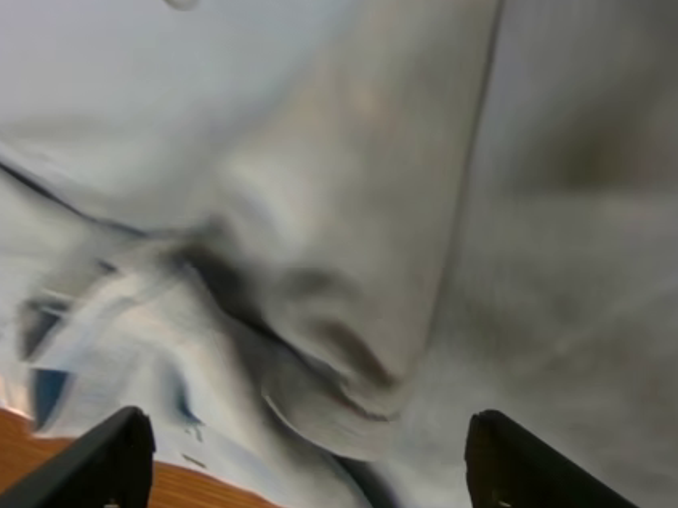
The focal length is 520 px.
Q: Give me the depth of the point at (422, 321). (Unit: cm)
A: Approx. 16.1 cm.
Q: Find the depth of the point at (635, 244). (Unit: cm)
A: Approx. 13.2 cm.
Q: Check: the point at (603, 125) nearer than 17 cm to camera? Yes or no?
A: Yes.
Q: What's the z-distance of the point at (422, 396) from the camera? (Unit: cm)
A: Approx. 17.0 cm.
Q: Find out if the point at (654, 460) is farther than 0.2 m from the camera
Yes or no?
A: No.
